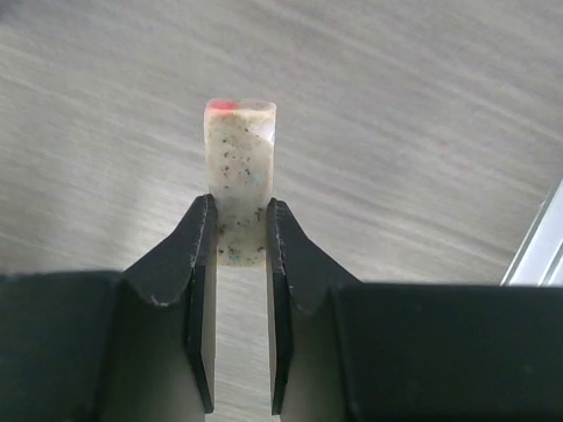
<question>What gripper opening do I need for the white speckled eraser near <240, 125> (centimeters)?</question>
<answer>approx. 1.8cm</answer>
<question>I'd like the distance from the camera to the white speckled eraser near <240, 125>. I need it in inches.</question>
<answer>approx. 5.0in</answer>
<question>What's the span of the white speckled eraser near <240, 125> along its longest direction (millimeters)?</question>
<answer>approx. 51mm</answer>
